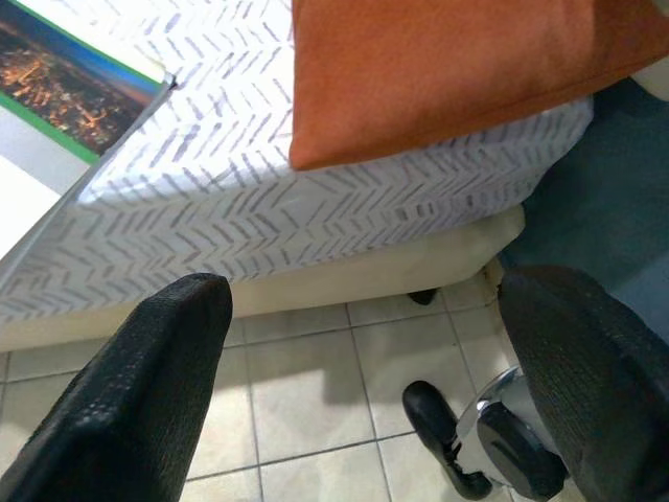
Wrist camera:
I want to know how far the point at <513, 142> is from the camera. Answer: 41.5 centimeters
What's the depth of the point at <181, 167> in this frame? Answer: 35.7 centimeters
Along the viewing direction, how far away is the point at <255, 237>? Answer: 43.8 centimeters
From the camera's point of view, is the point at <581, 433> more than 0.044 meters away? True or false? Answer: true
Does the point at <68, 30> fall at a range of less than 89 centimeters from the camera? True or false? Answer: true
